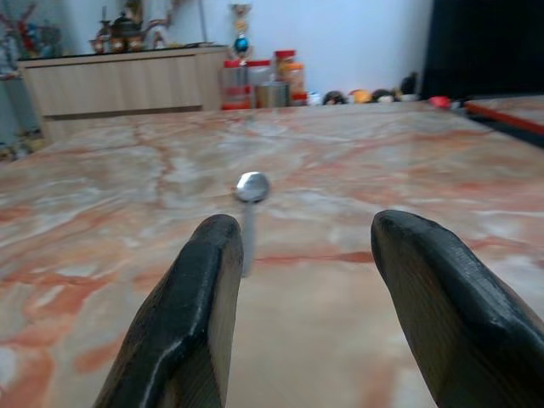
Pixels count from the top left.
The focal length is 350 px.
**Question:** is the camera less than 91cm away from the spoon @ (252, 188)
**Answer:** Yes.

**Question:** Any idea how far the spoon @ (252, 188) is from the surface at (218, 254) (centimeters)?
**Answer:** 33.2cm.

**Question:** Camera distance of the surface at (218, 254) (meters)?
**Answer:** 0.073m.

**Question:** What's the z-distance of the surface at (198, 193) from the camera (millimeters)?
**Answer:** 435mm.

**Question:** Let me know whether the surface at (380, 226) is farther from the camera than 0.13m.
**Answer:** No.

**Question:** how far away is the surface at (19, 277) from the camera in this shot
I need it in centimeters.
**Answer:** 29.2cm.

